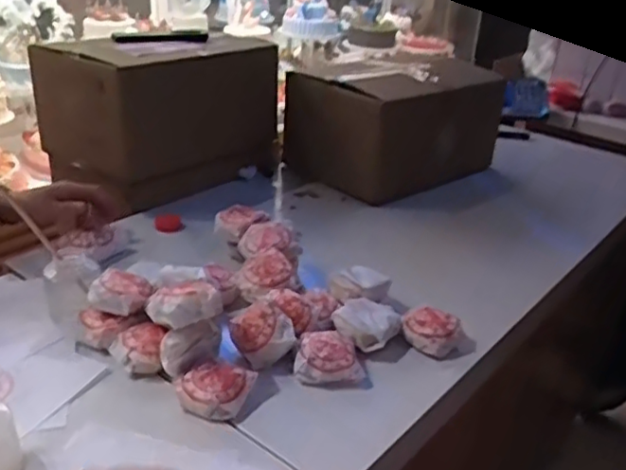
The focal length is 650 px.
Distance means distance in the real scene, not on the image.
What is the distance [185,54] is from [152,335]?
52.8 centimetres

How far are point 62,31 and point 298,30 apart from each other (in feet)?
3.331

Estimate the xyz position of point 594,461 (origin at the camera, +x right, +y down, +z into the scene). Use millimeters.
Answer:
(541, 436, 1255)

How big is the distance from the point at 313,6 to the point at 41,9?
109.2 centimetres

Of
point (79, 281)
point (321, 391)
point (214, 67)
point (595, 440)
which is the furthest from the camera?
point (595, 440)

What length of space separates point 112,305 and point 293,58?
7.366ft

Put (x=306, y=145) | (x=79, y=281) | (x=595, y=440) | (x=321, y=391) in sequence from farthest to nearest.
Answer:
(x=595, y=440), (x=306, y=145), (x=79, y=281), (x=321, y=391)

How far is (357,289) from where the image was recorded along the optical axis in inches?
31.24

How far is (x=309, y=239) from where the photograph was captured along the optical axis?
1224 mm

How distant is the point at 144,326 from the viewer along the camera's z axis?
72.3 cm

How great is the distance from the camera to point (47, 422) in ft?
2.087

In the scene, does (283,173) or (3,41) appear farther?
(3,41)

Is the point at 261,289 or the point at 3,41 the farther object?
the point at 3,41

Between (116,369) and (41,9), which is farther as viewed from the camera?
(41,9)

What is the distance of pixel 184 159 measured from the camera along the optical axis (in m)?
1.101

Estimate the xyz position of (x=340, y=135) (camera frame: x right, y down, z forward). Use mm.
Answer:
(49, -176, 1159)

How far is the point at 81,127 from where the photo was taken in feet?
3.371

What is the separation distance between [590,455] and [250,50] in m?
1.003

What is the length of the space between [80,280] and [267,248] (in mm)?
230

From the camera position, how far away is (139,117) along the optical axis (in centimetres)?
102.5

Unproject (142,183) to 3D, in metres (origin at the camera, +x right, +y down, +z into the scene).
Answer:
(-0.277, -0.084, 1.061)

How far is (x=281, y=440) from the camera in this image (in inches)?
25.18

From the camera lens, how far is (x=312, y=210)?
3.852 ft
